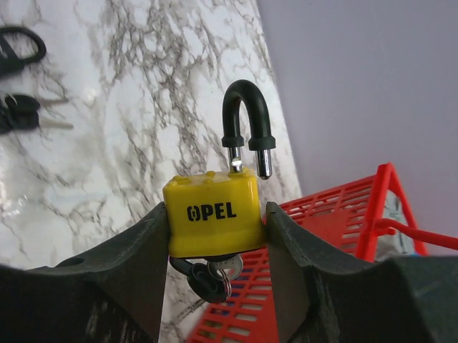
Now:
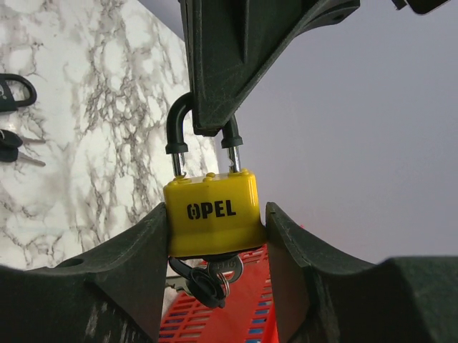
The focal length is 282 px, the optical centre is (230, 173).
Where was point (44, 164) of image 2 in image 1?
[72, 126]
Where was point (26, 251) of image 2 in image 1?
[70, 221]
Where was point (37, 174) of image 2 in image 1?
[66, 138]
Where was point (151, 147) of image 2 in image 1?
[194, 88]
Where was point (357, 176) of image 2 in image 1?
out of view
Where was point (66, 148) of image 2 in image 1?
[94, 105]
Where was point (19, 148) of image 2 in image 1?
[39, 112]
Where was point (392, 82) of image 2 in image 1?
out of view
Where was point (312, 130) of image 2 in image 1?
[401, 32]
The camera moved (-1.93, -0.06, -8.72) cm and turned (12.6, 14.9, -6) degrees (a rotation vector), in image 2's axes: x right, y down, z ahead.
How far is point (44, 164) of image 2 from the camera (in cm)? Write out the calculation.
Match in image 1: (72, 126)
Lens distortion: small
With the camera's turn undone = (72, 126) rotated by (-12.6, -14.9, 6) degrees = (-35, 162)
Parallax in x = -35 - 44 = -79 px
Pixels from centre = -35 - 230 = -265 px
Depth = (focal length × move right - pixels from centre × move ahead) / parallax = (282 × (-1.93) - (-265) × (-8.72)) / (-79) = (-544.26 - 2310.8) / (-79) = -2855.06 / (-79) = 36.1 cm
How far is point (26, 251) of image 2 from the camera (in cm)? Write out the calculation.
Match in image 1: (70, 221)
Lens distortion: small
With the camera's turn undone = (70, 221) rotated by (-12.6, -14.9, 6) degrees = (-73, 281)
Parallax in x = -73 - 26 = -99 px
Pixels from centre = -73 - 230 = -303 px
Depth = (focal length × move right - pixels from centre × move ahead) / parallax = (282 × (-1.93) - (-303) × (-8.72)) / (-99) = (-544.26 - 2642.16) / (-99) = -3186.42 / (-99) = 32.2 cm
